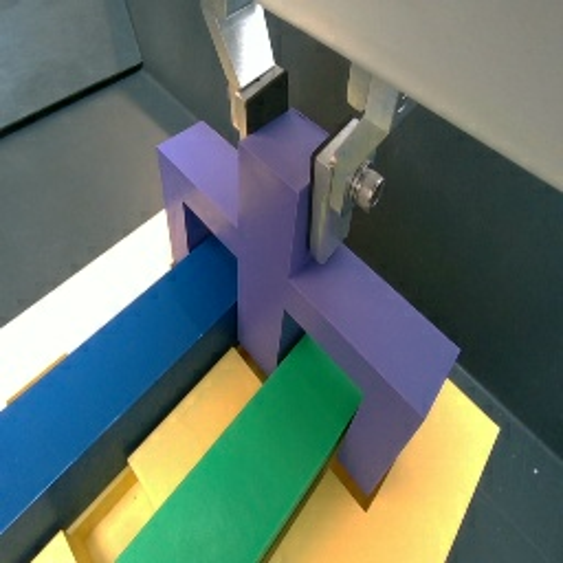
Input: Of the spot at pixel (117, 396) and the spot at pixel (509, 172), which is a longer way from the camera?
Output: When the spot at pixel (117, 396) and the spot at pixel (509, 172) are compared by camera distance, the farther is the spot at pixel (509, 172).
